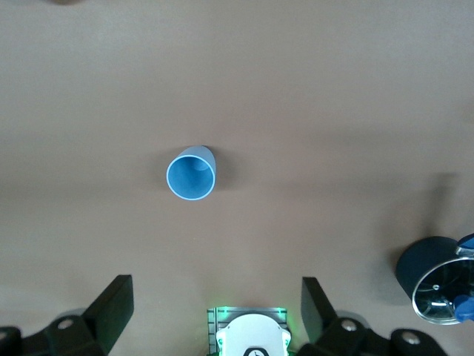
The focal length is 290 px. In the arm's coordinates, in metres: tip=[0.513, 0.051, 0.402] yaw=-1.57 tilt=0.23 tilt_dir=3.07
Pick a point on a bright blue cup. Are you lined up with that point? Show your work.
Bright blue cup: at (191, 170)
Spot straight below the gripper: (234, 138)
Error right in the picture ≈ -0.081 m
Error up in the picture ≈ -0.057 m
Picture right, in the arm's axes = (cos(yaw), sin(yaw)) = (cos(-1.57), sin(-1.57)) = (0.001, -1.000)
Picture up, in the arm's axes = (-sin(yaw), cos(yaw)) = (1.000, 0.001)
Move = error right * picture right + error up * picture up = -0.081 * (0.001, -1.000) + (-0.057) * (1.000, 0.001) = (-0.057, 0.081) m
New position = tip + move = (0.513, 0.051) + (-0.057, 0.081) = (0.456, 0.132) m
Length of the move = sqrt((-0.057)^2 + 0.081^2) = 0.099 m
Lined up (within 0.02 m)? 0.099 >= 0.02, so no
